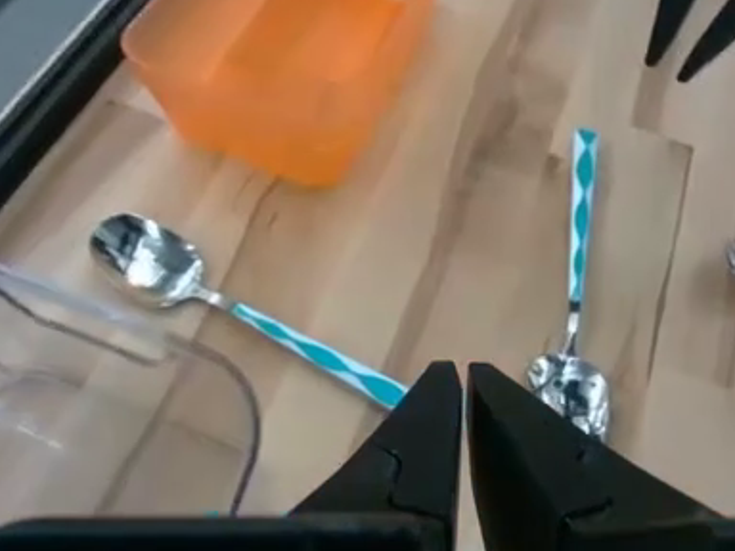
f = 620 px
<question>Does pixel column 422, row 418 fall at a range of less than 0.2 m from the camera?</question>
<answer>Yes</answer>
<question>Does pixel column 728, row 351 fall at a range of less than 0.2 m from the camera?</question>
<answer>No</answer>
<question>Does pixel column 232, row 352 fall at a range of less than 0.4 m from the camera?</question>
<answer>Yes</answer>
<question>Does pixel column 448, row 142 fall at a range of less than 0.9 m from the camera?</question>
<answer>Yes</answer>
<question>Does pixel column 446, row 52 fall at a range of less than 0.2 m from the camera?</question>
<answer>No</answer>
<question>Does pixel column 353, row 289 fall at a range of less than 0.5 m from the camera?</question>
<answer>Yes</answer>
